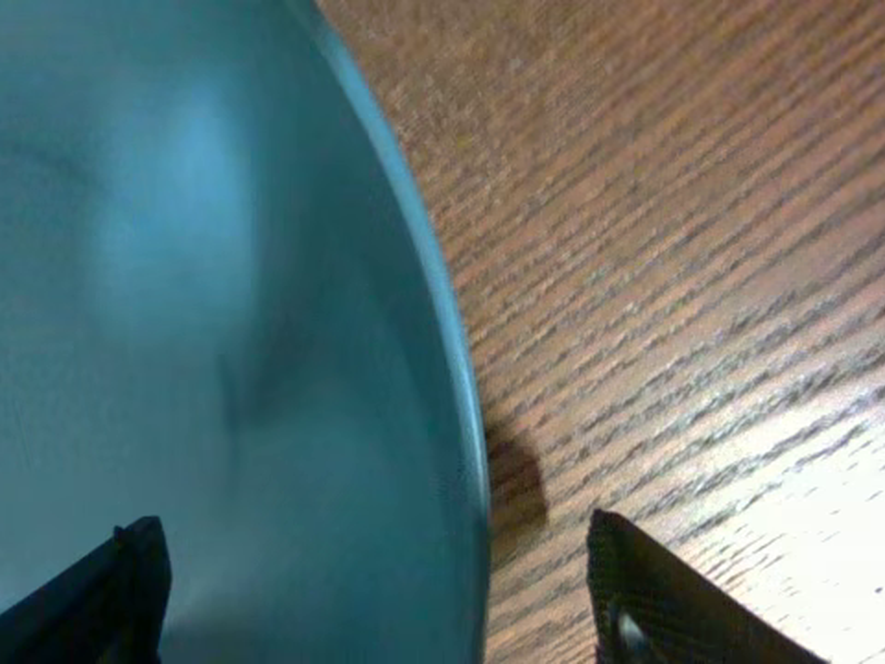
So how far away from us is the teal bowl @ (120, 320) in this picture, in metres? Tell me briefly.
Roughly 0.11 meters from the viewpoint.
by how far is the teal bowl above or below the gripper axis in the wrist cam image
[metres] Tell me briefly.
I'd say 0.03 meters up.
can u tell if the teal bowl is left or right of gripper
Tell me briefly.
I'd say left.
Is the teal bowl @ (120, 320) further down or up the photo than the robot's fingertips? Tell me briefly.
In the photo, the teal bowl @ (120, 320) appears further up.
